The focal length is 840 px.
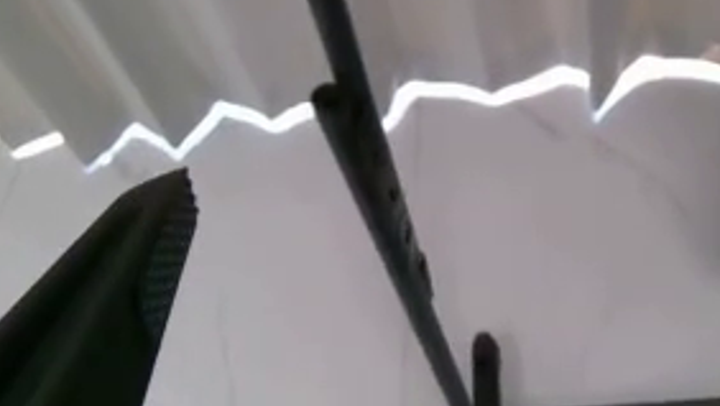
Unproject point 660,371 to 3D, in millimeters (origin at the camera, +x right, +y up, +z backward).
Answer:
(417, -235, -1114)

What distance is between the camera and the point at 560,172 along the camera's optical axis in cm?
134.2

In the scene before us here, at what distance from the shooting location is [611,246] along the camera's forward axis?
4.082ft

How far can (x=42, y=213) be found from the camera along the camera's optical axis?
1542 mm

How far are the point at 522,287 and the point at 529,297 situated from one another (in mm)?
21

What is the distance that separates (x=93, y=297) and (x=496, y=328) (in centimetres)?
108.4

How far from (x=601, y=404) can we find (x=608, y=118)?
1.664 ft

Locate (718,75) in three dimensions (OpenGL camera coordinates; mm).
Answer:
(612, 218, -1364)

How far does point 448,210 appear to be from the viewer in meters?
1.353

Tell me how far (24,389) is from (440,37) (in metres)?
1.319

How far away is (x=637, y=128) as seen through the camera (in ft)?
4.432

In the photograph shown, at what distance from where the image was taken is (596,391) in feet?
3.678

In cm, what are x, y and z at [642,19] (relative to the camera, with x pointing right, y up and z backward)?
(47.0, 30.6, -134.4)

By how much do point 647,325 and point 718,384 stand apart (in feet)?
0.417

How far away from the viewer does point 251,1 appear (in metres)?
1.353

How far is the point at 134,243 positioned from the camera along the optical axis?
0.626 ft

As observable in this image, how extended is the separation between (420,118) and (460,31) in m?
0.170

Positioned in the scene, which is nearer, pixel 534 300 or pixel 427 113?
pixel 534 300

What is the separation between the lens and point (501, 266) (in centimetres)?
127.0
